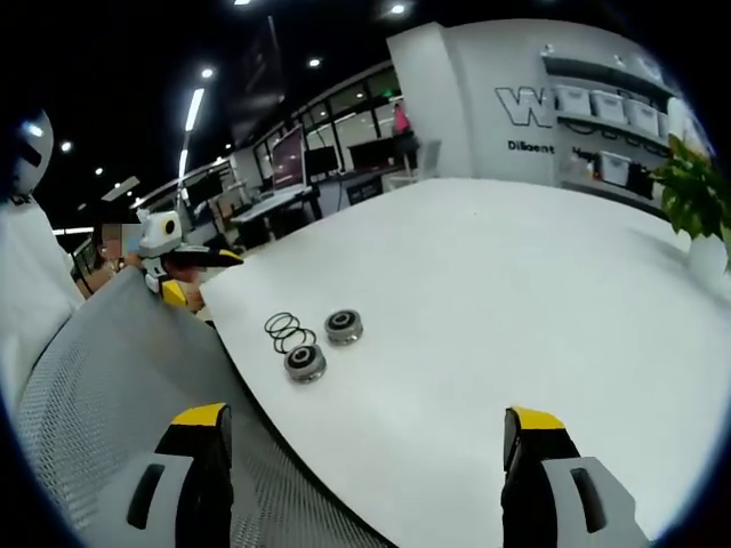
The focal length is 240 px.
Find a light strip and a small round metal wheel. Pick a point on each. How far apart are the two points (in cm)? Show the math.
Light strip: at (184, 153), depth ≈ 300.9 cm
Small round metal wheel: at (344, 325), depth ≈ 24.9 cm
Offset in the image plane ≈ 431.2 cm
Depth offset = 300.9 - 24.9 = 276.0 cm
Straight-line distance = sqrt(offset in the image plane^2 + depth offset^2) = sqrt(431.2^2 + 276.0^2) = 512.0 cm
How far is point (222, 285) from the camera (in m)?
0.481
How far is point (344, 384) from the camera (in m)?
0.209
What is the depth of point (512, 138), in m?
1.622
